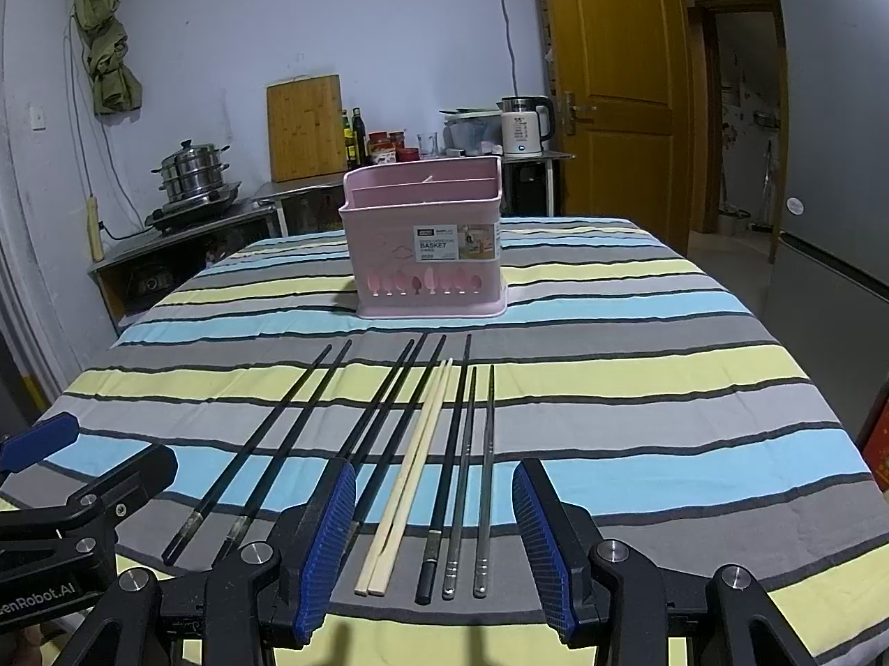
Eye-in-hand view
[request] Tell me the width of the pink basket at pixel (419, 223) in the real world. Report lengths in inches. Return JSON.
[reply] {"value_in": 5.4}
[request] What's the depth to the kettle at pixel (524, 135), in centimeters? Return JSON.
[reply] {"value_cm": 138.4}
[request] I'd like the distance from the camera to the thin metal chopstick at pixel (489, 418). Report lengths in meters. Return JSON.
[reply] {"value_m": 0.274}
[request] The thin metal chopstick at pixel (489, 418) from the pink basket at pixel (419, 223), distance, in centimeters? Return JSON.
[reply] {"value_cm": 18.5}
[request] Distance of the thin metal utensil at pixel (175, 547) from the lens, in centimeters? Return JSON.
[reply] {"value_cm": 20.0}
